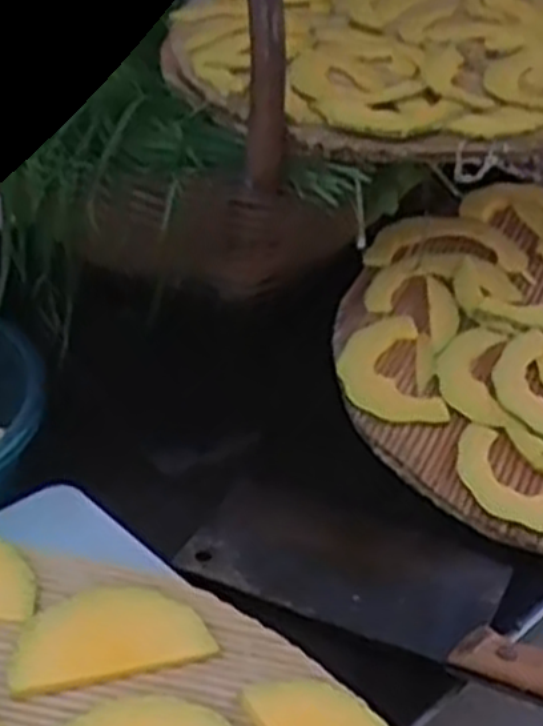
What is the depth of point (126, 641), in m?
0.509
